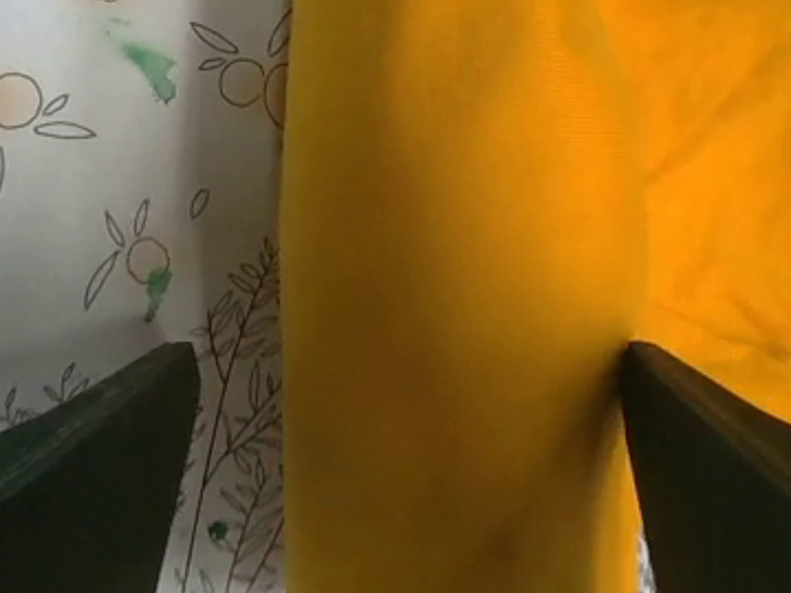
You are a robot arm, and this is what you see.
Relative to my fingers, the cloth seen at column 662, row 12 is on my right.
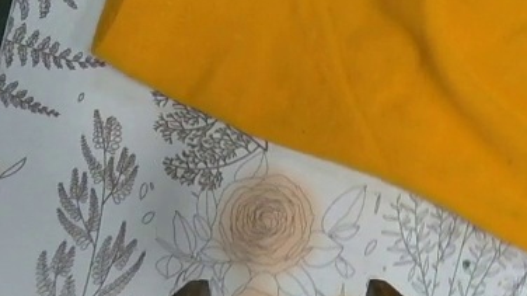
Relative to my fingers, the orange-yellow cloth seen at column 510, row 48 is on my right.
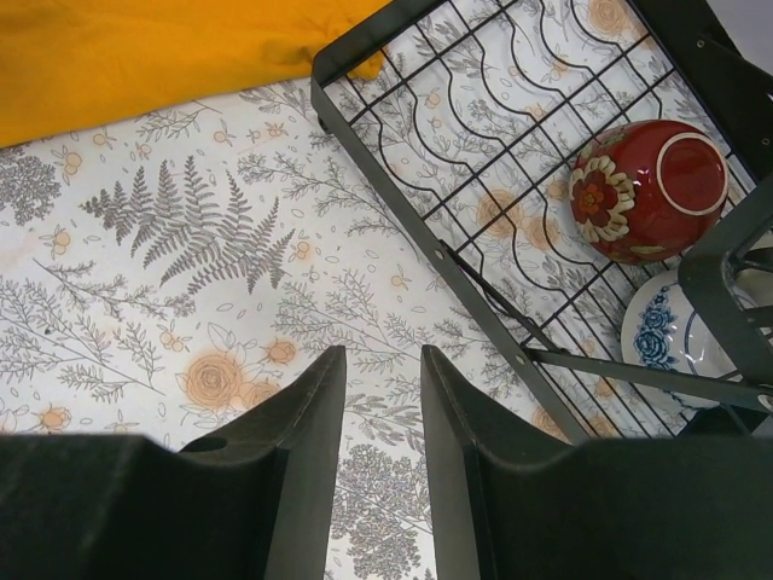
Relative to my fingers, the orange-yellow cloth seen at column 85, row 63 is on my left.
